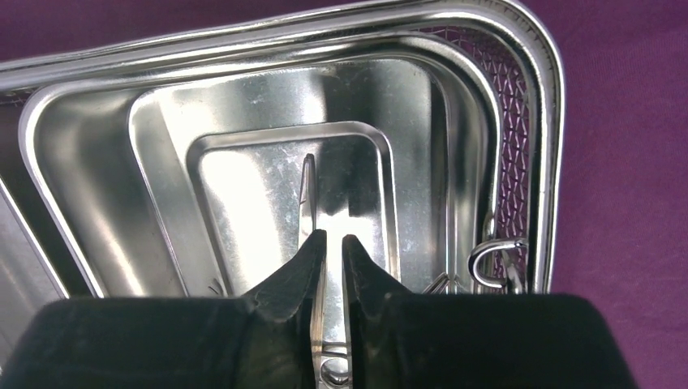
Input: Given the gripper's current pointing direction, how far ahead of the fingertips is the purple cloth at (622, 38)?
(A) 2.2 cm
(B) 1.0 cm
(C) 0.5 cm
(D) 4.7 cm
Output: (D) 4.7 cm
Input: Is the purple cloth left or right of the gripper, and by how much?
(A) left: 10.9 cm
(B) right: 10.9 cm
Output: (B) right: 10.9 cm
